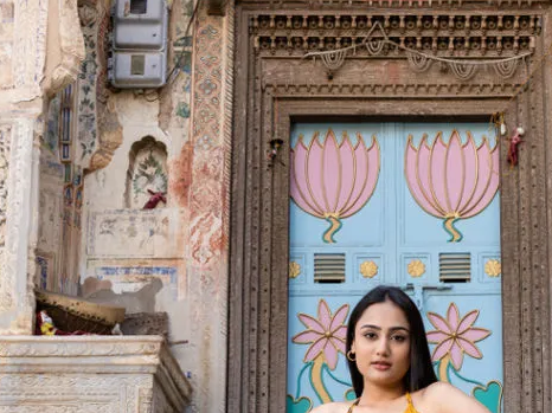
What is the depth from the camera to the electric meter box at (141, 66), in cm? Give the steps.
Edge pixels: (110, 68), (167, 68)
Physical size across the view ≈ 36.3 cm
Apparent size = 167 - 110 = 57 px
Focal length ≈ 1350 px
Depth = focal length · physical size / apparent size = 1350 · 36.3 / 57 = 859.7 cm
